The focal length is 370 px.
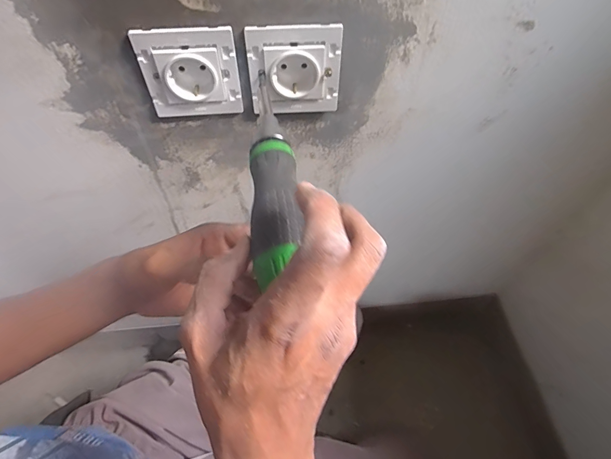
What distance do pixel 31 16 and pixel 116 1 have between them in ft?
0.231

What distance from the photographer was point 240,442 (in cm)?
17.9

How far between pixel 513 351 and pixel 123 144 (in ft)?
2.640

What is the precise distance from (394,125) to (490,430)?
63.9 centimetres

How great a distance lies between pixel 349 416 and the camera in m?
0.754

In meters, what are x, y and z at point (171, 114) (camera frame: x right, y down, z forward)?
(-0.132, -0.113, 0.365)

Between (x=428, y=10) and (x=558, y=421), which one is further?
(x=558, y=421)

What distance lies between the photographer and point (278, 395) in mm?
175

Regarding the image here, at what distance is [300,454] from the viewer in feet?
0.645

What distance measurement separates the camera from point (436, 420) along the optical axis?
77.7 cm

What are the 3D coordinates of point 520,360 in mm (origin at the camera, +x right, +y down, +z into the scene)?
(433, 264, 748)

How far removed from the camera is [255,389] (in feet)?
0.572

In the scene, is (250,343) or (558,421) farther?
(558,421)

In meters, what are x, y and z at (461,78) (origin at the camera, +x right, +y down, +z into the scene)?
(0.154, -0.148, 0.366)

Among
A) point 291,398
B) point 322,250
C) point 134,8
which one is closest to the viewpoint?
point 322,250

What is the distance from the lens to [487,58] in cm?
35.0

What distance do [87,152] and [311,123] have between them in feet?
0.796

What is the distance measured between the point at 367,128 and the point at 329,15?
0.424ft

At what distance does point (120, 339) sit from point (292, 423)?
0.782 metres

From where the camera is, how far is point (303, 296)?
0.160m

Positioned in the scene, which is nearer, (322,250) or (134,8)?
(322,250)

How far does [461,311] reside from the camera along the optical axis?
914mm

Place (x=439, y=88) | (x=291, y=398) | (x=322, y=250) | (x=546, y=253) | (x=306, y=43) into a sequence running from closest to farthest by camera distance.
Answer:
(x=322, y=250) → (x=291, y=398) → (x=306, y=43) → (x=439, y=88) → (x=546, y=253)
